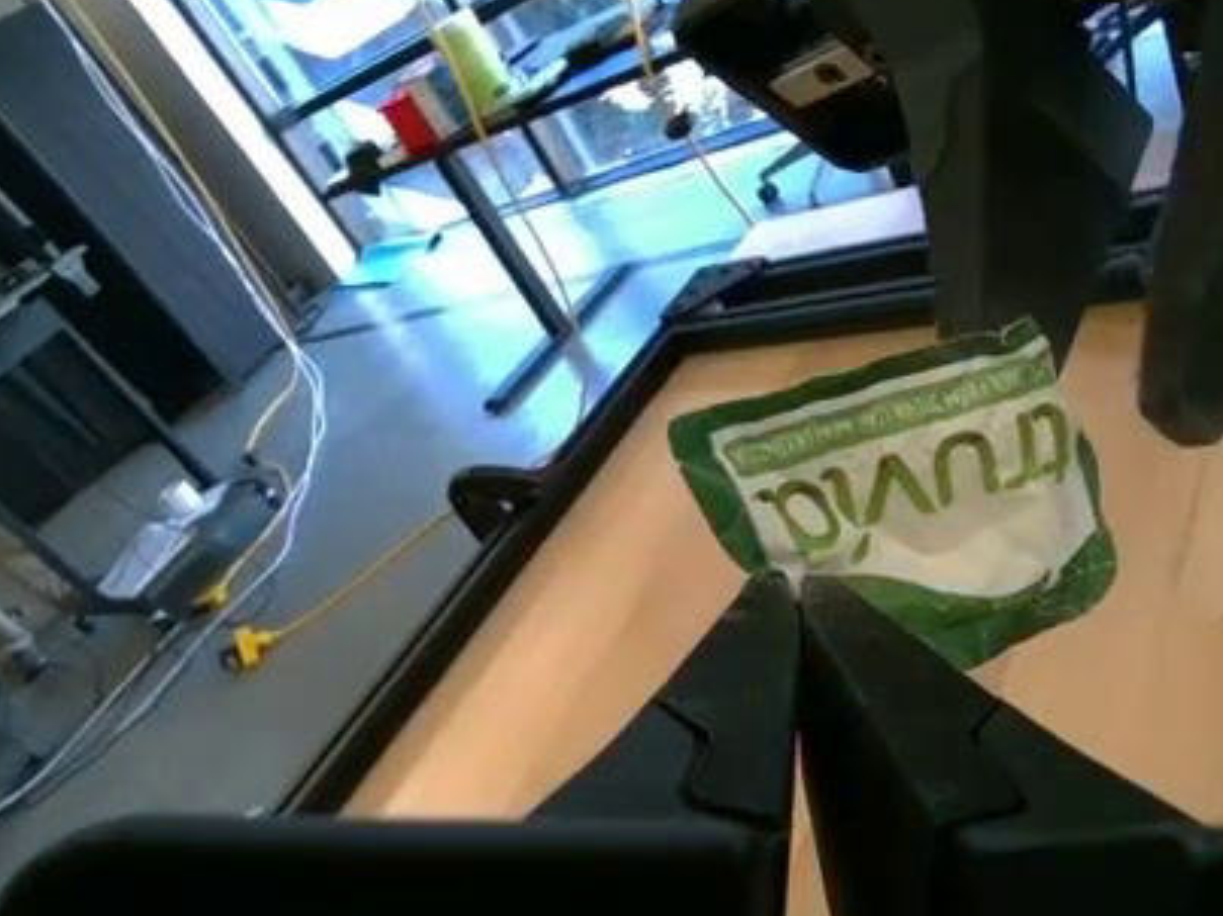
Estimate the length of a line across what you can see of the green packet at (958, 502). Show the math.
Physical size ≈ 4.6 cm
Edge pixels: (743, 564), (1096, 464)
Size in pixels = √((1096 − 743)² + (564 − 464)²) = 367 px
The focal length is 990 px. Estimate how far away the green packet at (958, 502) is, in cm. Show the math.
Distance from the camera = focal length × physical size / size in pixels = 990 × 4.6 / 367 = 12.4 cm
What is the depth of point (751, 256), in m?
0.679
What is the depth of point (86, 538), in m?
3.352
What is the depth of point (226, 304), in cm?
429.0
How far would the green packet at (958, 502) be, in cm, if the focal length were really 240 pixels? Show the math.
Distance from the camera = focal length × physical size / size in pixels = 240 × 4.6 / 367 = 3.0 cm
